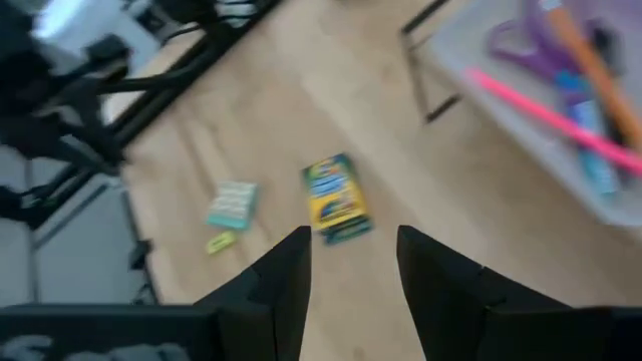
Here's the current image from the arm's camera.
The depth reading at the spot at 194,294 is 0.523m.
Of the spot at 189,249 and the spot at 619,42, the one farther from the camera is the spot at 189,249.
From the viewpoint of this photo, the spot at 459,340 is 0.067m away.
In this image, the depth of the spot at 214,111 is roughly 0.643m.
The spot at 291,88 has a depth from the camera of 0.581m.
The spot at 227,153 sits 0.593m from the camera.
